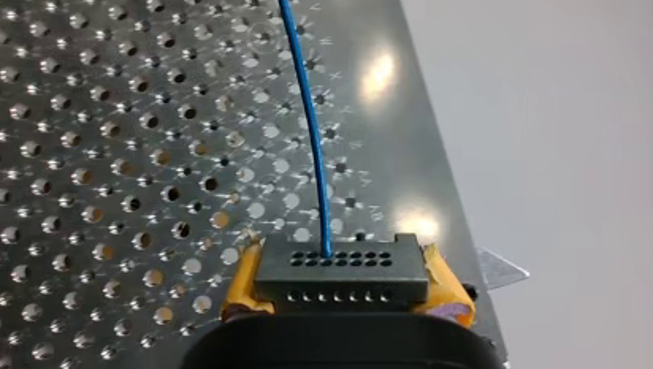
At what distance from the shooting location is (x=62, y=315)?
0.24 m

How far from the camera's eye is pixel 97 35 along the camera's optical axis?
0.836 feet

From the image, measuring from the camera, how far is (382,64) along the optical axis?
0.27 m

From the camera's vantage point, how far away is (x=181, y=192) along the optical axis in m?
0.25

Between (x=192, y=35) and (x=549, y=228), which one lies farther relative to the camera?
(x=549, y=228)

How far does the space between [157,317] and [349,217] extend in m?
0.11

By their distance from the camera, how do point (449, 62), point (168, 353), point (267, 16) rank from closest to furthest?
point (168, 353) < point (267, 16) < point (449, 62)

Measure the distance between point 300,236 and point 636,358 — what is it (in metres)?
0.23

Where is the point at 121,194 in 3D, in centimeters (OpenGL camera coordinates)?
(-10.6, -0.5, -24.8)

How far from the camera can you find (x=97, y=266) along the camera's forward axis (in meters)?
0.24

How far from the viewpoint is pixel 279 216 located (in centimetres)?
25.7

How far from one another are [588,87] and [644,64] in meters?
0.04

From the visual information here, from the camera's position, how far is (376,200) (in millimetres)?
264

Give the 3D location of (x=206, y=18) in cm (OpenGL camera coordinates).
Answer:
(-6.5, 9.0, -26.2)

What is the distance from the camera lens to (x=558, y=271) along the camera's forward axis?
0.29 m

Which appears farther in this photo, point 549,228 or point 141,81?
point 549,228

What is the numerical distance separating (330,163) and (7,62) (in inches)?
6.85

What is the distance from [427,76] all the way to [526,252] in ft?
0.40

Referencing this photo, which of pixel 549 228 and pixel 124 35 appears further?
pixel 549 228

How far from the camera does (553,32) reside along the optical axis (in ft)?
0.98

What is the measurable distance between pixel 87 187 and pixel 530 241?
252 millimetres

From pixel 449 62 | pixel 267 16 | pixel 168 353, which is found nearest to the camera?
pixel 168 353

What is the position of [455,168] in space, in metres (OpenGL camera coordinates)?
(0.078, 0.010, -0.287)
